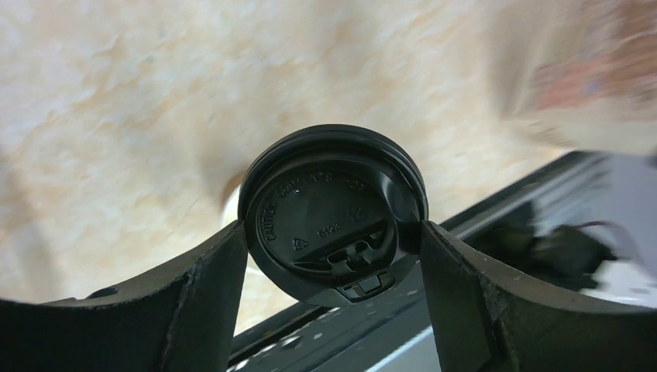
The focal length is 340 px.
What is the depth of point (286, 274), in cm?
15.3
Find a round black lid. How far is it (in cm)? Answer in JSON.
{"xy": [333, 204], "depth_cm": 13.8}
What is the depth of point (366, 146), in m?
0.134
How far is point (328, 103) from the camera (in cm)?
37.1
